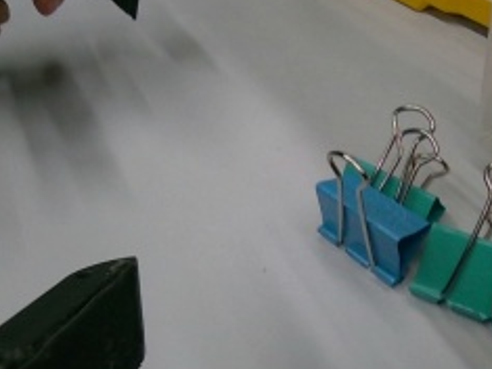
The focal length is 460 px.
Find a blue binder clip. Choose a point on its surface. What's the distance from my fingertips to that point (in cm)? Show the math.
Where the fingertips would meet: pixel (343, 267), depth: about 11.2 cm
Blue binder clip: pixel (371, 225), depth: about 16.4 cm
Ahead = object depth - fingertip depth = 16.4 - 11.2 = 5.2 cm
Right of the fingertips: about 1.4 cm
Down from the fingertips: about -1.2 cm
Distance = sqrt(ahead^2 + right^2 + down^2) = sqrt(5.2^2 + 1.4^2 + (-1.2)^2) = 5.5 cm
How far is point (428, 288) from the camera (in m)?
0.16
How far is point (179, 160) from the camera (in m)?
0.24
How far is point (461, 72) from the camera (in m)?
0.25
